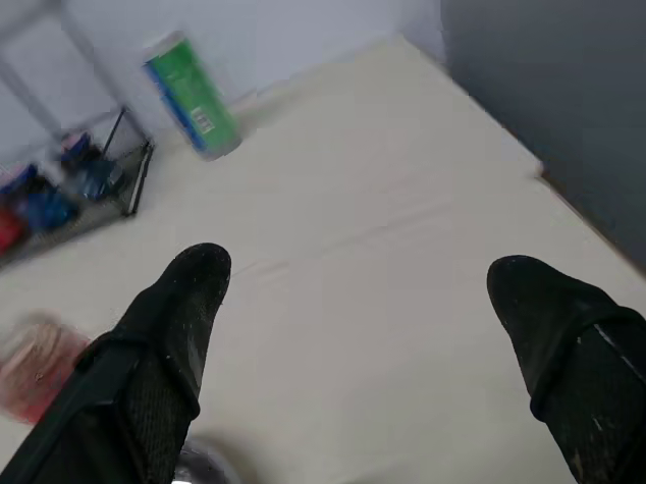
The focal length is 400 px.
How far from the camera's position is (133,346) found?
2.52 inches

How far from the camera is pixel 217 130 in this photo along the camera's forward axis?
489 mm

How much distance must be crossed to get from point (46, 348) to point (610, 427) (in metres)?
0.272

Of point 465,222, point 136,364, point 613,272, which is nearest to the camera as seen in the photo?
point 136,364

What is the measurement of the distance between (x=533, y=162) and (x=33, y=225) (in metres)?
0.609

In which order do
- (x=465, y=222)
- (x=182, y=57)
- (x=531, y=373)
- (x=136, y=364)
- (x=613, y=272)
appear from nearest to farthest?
(x=136, y=364) < (x=531, y=373) < (x=613, y=272) < (x=465, y=222) < (x=182, y=57)

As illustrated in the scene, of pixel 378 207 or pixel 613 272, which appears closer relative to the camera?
pixel 613 272

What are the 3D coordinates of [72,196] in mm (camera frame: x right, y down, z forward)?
(-345, -63, 548)

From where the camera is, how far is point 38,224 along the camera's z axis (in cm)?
54.2

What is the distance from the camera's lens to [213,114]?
48.3 cm

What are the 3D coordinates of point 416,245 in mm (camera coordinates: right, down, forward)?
(71, 2, 308)

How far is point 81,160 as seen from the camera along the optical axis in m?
0.522

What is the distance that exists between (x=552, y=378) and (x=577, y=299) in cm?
1.6

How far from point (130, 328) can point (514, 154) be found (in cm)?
35.6

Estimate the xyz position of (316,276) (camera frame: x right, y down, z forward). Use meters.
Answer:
(-0.005, 0.027, 0.312)

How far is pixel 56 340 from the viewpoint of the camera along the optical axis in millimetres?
239

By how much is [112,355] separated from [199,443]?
7.78 inches

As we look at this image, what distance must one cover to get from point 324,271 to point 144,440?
25.4 cm

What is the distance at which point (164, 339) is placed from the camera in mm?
67

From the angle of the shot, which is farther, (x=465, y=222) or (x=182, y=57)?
(x=182, y=57)

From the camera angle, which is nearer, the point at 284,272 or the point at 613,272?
the point at 613,272

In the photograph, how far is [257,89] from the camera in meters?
0.644

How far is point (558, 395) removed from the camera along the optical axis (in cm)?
7.5
